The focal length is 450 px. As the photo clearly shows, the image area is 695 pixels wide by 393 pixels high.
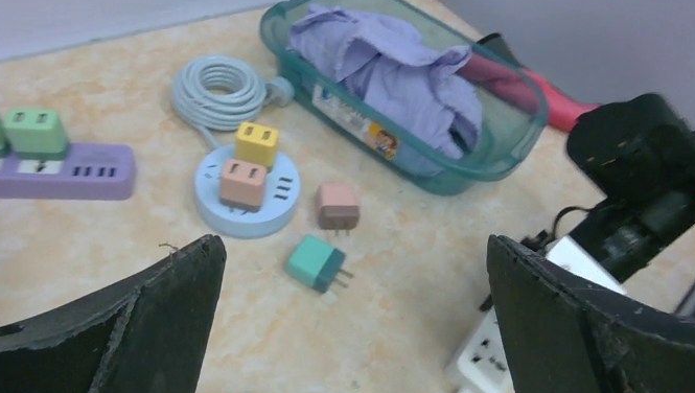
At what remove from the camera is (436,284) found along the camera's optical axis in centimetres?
48.0

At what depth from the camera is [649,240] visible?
33.7 centimetres

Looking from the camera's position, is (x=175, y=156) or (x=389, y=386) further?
(x=175, y=156)

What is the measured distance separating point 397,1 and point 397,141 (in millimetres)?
280

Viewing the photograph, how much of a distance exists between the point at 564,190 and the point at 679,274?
0.172m

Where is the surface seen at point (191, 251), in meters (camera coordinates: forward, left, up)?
(0.127, 0.044, -0.015)

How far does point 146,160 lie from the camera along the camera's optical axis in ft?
1.628

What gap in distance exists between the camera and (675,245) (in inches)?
23.53

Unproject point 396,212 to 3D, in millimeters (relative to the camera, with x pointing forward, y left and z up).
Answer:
(528, -58, -19)

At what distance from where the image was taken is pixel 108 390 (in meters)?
0.082

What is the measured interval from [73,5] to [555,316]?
0.678 meters

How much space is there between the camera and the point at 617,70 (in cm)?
74.9

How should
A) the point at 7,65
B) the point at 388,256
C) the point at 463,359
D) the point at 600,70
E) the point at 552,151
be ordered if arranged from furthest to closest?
the point at 600,70 → the point at 552,151 → the point at 7,65 → the point at 388,256 → the point at 463,359

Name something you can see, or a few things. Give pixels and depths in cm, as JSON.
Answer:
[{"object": "round blue socket", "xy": [217, 213], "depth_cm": 44.2}, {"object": "loose teal plug", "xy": [315, 262], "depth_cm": 43.6}, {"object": "loose pink plug", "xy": [337, 205], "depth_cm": 48.1}, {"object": "purple strip", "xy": [40, 168], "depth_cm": 42.7}, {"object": "yellow plug", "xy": [257, 142], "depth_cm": 44.9}]

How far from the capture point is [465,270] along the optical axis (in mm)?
500

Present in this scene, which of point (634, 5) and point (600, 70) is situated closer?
point (634, 5)

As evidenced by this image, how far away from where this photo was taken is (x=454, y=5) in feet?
3.075

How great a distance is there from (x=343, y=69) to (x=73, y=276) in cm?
36.6
